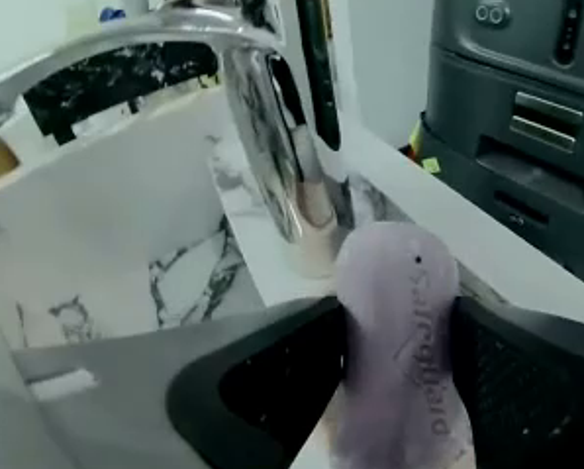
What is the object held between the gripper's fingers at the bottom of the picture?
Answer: It is a bar of Safeguard soap.
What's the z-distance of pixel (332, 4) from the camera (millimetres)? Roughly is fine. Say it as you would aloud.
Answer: five hundred seven millimetres
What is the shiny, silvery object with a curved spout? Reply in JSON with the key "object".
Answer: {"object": "faucet"}
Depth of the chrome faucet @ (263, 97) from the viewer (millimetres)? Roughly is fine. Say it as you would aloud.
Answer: one hundred two millimetres
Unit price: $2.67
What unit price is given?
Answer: The unit price given is $2.67.
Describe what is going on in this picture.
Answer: A gripper with black fingers is holding a pale purple bar with lettering pressed into it. Behind it is a shiny metal faucet by a white surface with black marble-like veining. A dark grey appliance or cabinet-like object stands at the upper right.
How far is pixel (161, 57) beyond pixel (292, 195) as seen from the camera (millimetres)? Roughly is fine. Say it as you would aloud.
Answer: four hundred sixty-six millimetres
